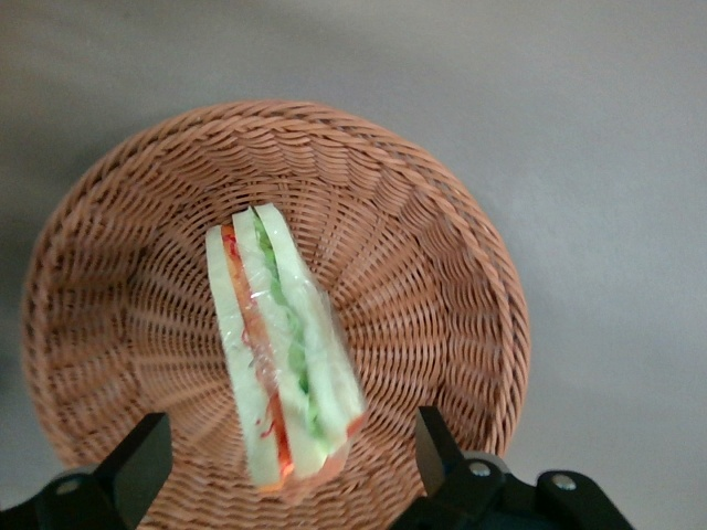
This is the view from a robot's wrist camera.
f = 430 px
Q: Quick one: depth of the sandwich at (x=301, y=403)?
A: roughly 18.5 centimeters
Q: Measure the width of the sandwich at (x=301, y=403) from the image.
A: roughly 5.9 centimeters
